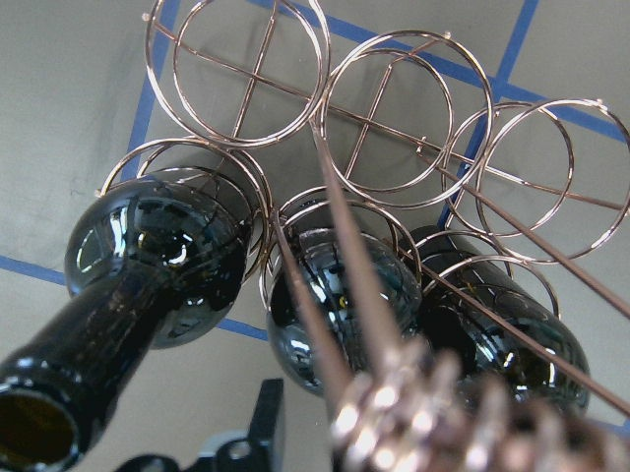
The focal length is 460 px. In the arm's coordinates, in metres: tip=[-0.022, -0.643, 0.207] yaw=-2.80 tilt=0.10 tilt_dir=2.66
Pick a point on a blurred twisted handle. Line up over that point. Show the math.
Blurred twisted handle: pixel (413, 413)
Spot straight below the gripper: (315, 262)
Error right in the picture ≈ 0.013 m
Error up in the picture ≈ 0.016 m (measured parallel to the ground, though from here the point appears below the landing spot)
Picture right, in the arm's axes = (cos(yaw), sin(yaw)) = (cos(-2.80), sin(-2.80)) = (-0.942, -0.335)
Picture up, in the arm's axes = (-sin(yaw), cos(yaw)) = (0.335, -0.942)
Move = error right * picture right + error up * picture up = 0.013 * (-0.942, -0.335) + 0.016 * (0.335, -0.942) = (-0.007, -0.019) m
New position = tip + move = (-0.022, -0.643) + (-0.007, -0.019) = (-0.029, -0.662) m
Length of the move = sqrt((-0.007)^2 + (-0.019)^2) = 0.02025 m
Lined up already (within 0.02 m)? 0.02025 >= 0.02, so no
